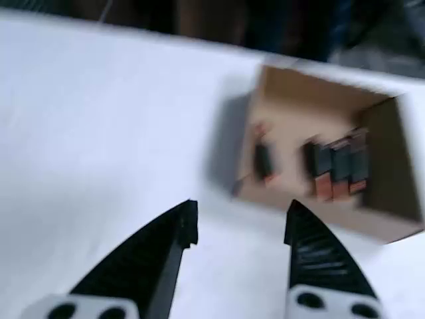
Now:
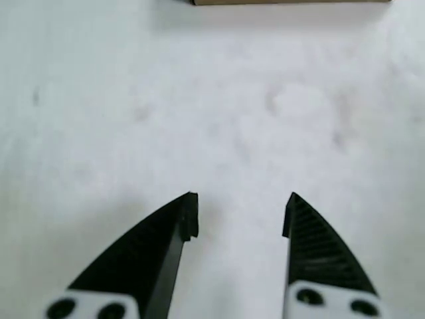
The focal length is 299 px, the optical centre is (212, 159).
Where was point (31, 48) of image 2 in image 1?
[75, 211]
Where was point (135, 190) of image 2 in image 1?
out of view
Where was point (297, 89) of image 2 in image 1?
[274, 308]
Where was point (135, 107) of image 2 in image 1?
hidden
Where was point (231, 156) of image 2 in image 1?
out of view
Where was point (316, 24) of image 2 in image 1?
hidden
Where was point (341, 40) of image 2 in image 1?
hidden
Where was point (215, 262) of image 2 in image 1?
out of view
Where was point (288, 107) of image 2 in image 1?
out of view
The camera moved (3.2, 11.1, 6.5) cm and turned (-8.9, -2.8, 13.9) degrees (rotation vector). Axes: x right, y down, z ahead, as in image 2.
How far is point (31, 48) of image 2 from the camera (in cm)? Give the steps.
In image 1: (75, 211)
Lens distortion: small
Without the rotation = (75, 211) rotated by (8.9, 2.8, -13.9) degrees = (105, 192)
Disparity in y = 192 - 48 = 144 px
Pixels from centre = 192 - 159 = 33 px
Depth = (focal length · move down - pixels from centre · move ahead) / disparity = (299 · 11.1 - 33 · 6.5) / 144 = (3318.9 - 214.5) / 144 = 3104.4 / 144 = 21.6 cm
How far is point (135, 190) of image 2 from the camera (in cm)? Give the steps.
In image 1: out of view, so can't triangulate
Estimated depth ≈ 17.1 cm
